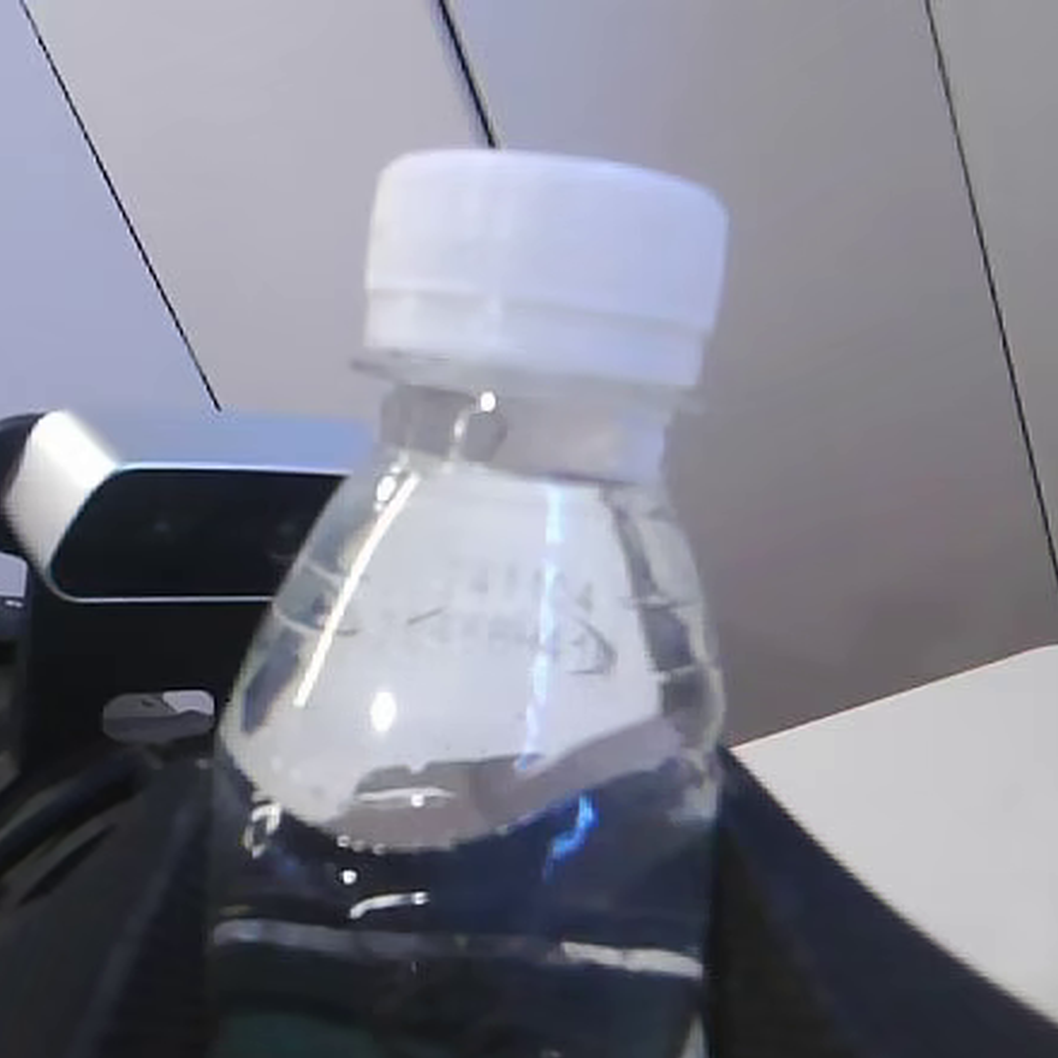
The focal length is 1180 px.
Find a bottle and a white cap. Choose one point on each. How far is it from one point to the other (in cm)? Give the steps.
Bottle: pixel (462, 816), depth ≈ 9.0 cm
White cap: pixel (537, 263), depth ≈ 9.4 cm
Difference in the image plane ≈ 4.4 cm
Depth difference = 9.4 - 9.0 = 0.4 cm
Distance = √(difference in the image plane² + depth difference²) = √(4.4² + 0.4²) = 4.4 cm
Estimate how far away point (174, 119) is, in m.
1.175
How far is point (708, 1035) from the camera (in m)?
0.101
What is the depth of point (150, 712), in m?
0.207
